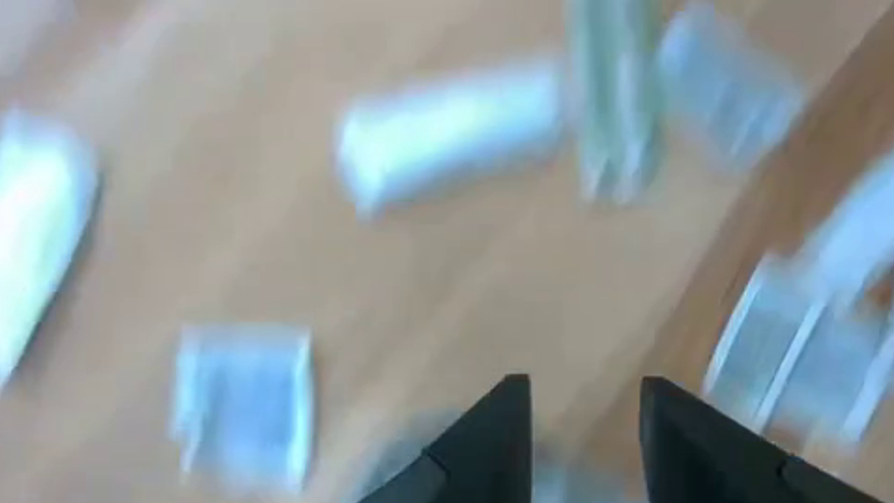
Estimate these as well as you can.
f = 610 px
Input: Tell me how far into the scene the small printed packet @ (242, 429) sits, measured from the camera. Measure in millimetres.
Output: 226 millimetres
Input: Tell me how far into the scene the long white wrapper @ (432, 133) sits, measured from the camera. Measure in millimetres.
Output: 237 millimetres
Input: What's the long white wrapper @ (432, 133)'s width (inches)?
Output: 1.6 inches
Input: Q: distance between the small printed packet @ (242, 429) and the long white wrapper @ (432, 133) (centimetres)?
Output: 13.4 centimetres
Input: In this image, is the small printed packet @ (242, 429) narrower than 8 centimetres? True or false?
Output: true
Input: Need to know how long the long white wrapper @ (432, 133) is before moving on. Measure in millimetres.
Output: 93 millimetres
